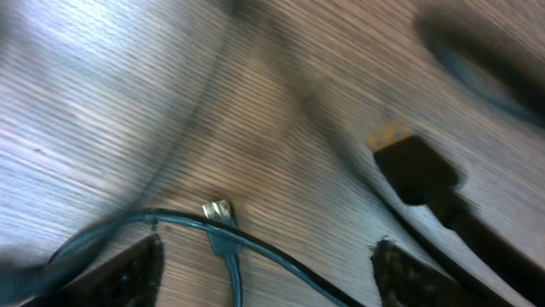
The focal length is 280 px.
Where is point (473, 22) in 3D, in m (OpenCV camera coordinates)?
(0.099, -0.065, 0.135)

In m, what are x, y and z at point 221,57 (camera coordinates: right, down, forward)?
(-0.023, -0.043, 0.122)

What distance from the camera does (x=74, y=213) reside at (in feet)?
0.422

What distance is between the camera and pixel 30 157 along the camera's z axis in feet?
0.393

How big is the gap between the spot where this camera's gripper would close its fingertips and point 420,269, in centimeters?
4.6

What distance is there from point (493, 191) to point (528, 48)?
79 mm

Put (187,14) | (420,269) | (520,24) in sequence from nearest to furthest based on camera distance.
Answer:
(420,269) → (187,14) → (520,24)

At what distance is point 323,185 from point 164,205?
80 mm

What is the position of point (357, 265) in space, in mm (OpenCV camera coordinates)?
(49, 64, 160)

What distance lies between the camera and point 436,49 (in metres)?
0.135

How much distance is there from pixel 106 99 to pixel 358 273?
6.29 inches

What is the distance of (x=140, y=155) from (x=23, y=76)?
0.180 feet

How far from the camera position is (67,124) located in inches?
4.69

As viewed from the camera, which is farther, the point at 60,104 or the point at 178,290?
the point at 178,290

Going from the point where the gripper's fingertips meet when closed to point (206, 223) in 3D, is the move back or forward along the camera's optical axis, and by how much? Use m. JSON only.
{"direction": "forward", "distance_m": 0.043}

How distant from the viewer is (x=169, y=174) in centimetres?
13.1

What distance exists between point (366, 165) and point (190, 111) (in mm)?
92

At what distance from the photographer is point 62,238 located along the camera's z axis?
0.428 feet

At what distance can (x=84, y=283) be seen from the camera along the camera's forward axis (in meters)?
0.060

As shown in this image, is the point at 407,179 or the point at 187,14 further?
the point at 407,179

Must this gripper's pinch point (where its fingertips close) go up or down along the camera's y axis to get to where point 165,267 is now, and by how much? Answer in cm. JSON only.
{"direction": "down", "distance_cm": 2.5}

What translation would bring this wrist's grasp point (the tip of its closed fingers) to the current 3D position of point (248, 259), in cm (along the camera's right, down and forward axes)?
(-1.3, 2.3, 5.3)

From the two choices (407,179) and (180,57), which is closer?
(180,57)

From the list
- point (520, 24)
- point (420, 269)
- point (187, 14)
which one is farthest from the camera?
point (520, 24)

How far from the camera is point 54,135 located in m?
0.119

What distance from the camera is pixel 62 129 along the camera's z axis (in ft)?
0.391

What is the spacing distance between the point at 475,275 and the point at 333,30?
0.576 feet
